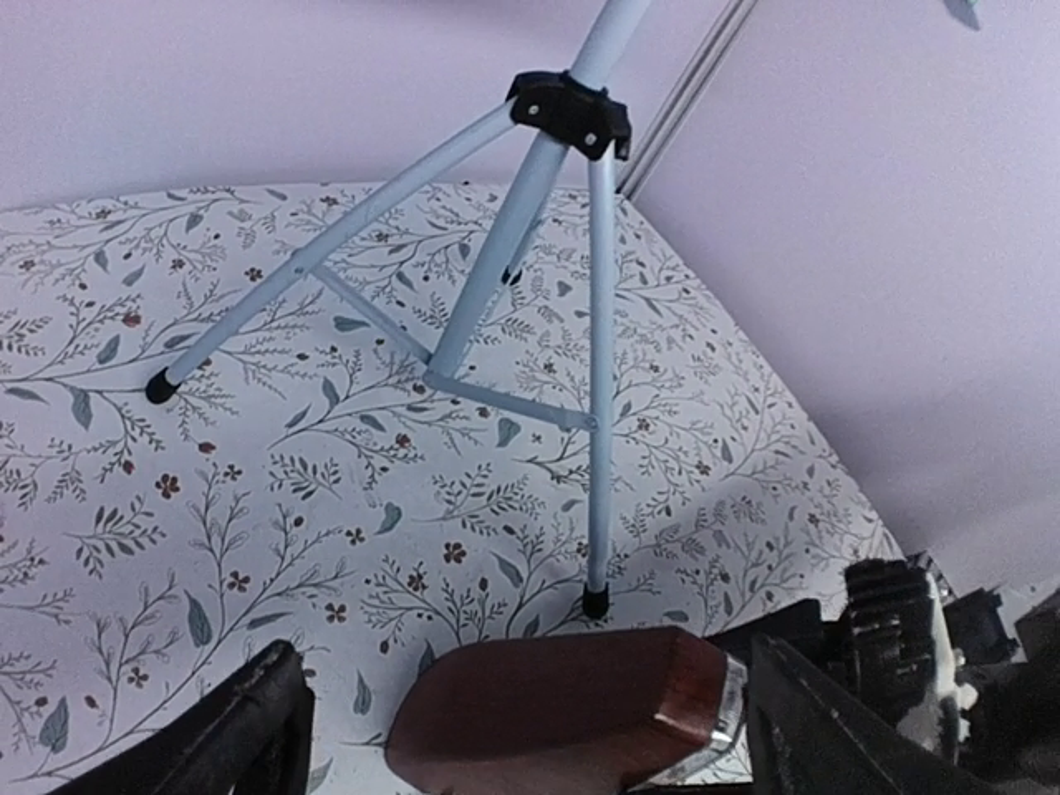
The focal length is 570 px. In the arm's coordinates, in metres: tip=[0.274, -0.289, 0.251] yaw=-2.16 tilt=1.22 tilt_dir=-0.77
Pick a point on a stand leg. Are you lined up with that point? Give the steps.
Stand leg: at (494, 123)
Where the gripper would land if lowered vertically: (335, 751)
Gap right in the picture ≈ -0.014 m, ignoring height (the point only appears right of the landing spot because of the viewpoint)
Gap up in the picture ≈ 0.244 m
Picture right, in the arm's axes = (cos(yaw), sin(yaw)) = (cos(-2.16), sin(-2.16)) = (-0.556, -0.831)
Picture up, in the arm's axes = (-sin(yaw), cos(yaw)) = (0.831, -0.556)
Move = gap right × picture right + gap up × picture up = -0.014 × (-0.556, -0.831) + 0.244 × (0.831, -0.556) = (0.211, -0.124) m
Target = tip + move = (0.274, -0.289) + (0.211, -0.124) = (0.485, -0.413) m
Length of the move = √(0.211² + (-0.124)²) = 0.245 m
Lined up (within 0.02 m)? 0.245 ≥ 0.02, so no
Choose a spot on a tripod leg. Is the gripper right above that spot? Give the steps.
Tripod leg: at (602, 173)
Where the gripper would land if lowered vertically: (335, 751)
Gap right in the picture ≈ 0.043 m
Gap up in the picture ≈ 0.231 m
Picture right, in the arm's axes = (cos(yaw), sin(yaw)) = (cos(-2.16), sin(-2.16)) = (-0.556, -0.831)
Picture up, in the arm's axes = (-sin(yaw), cos(yaw)) = (0.831, -0.556)
Move = gap right × picture right + gap up × picture up = 0.043 × (-0.556, -0.831) + 0.231 × (0.831, -0.556) = (0.168, -0.164) m
Target = tip + move = (0.274, -0.289) + (0.168, -0.164) = (0.442, -0.453) m
Length of the move = √(0.168² + (-0.164)²) = 0.235 m
Lined up (within 0.02 m)? 0.235 ≥ 0.02, so no
